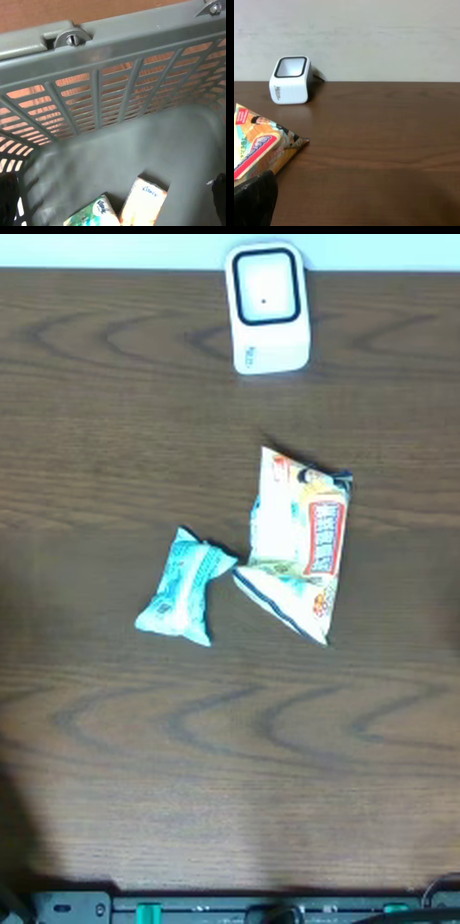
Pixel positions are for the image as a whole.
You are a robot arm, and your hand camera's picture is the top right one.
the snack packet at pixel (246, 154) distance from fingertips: 10.4 in.
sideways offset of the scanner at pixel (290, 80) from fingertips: Left: 7.9 in.
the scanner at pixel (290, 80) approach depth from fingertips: 15.0 in.
